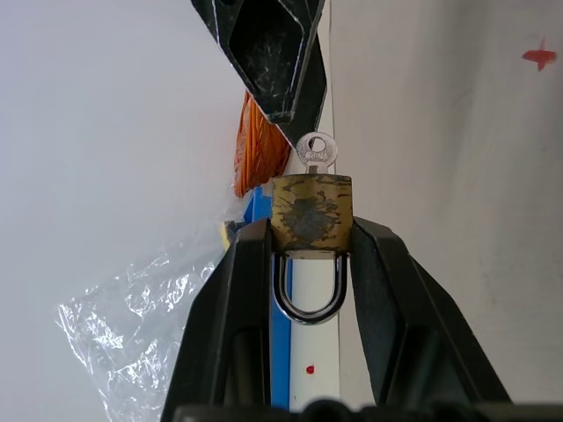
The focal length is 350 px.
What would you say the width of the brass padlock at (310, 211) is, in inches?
0.8 in
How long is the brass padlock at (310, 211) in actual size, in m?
0.056 m
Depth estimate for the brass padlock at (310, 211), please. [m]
0.093 m
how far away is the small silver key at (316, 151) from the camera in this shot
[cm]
10.4 cm
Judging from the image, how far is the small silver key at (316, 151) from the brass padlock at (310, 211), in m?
0.021 m
